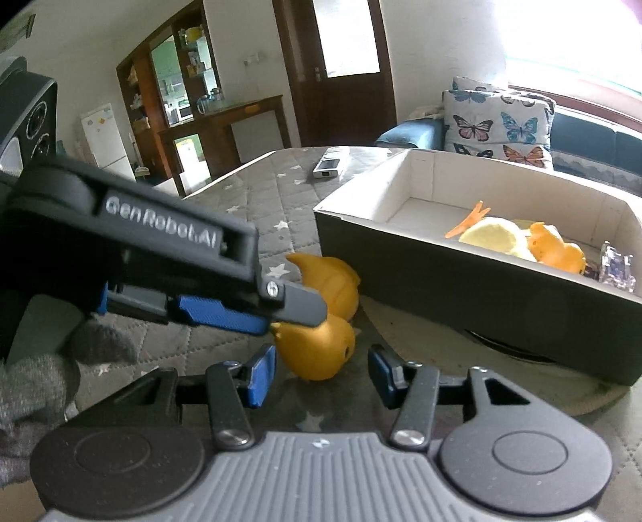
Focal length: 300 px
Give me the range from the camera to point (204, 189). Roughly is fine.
The depth is 0.58 m.

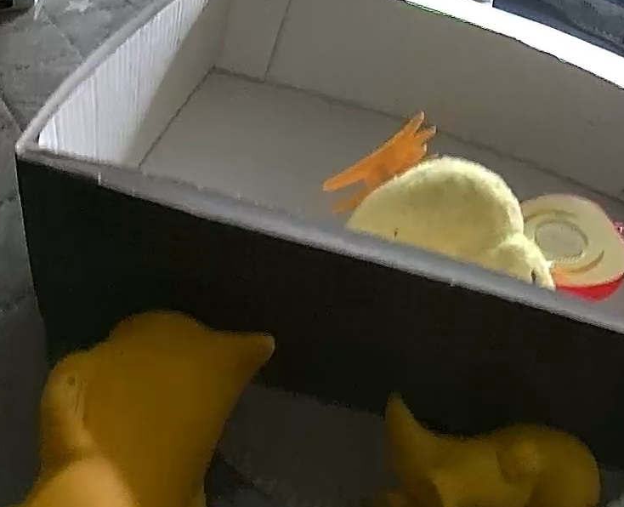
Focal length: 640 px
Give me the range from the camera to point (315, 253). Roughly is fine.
The depth is 0.16 m.

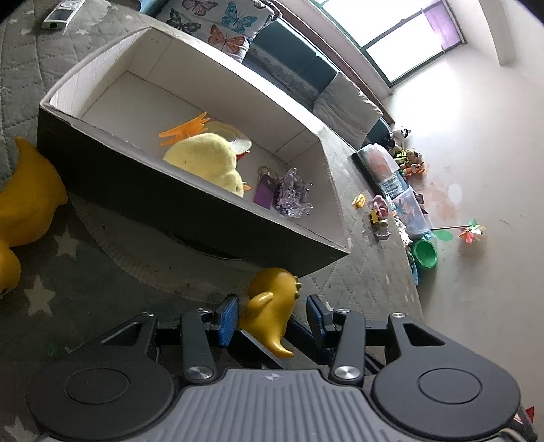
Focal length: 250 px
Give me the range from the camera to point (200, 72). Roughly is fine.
The depth is 0.24 m.

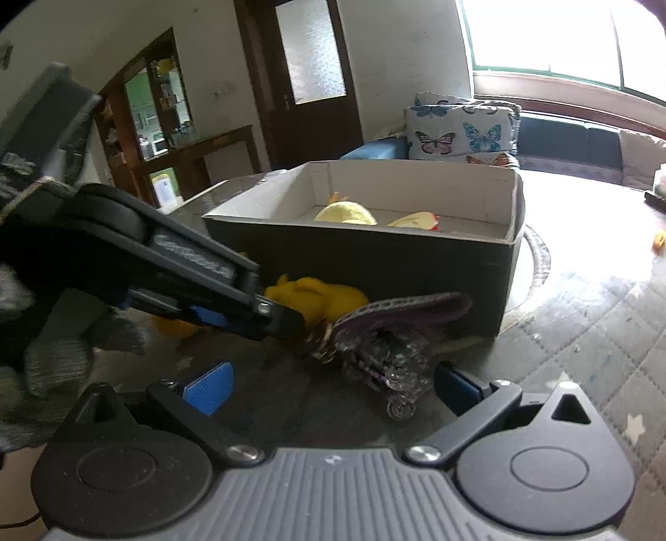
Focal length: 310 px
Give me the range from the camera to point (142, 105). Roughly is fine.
The depth is 3.02 m.

